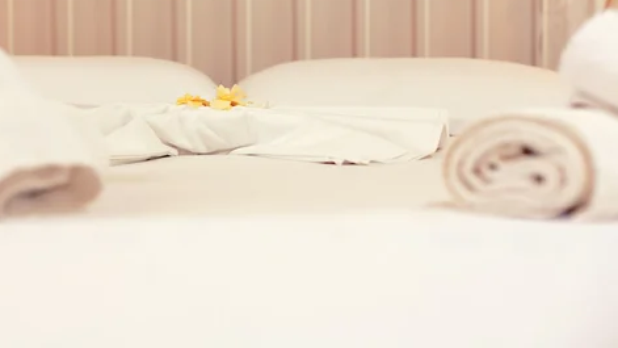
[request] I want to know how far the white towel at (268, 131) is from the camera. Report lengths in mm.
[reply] 2375 mm or so.
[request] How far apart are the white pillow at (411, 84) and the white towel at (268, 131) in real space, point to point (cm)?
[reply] Approximately 42.8 cm.
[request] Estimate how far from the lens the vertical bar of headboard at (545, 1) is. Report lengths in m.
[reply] Roughly 3.145 m.
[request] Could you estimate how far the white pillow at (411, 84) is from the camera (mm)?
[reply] 2683 mm or so.
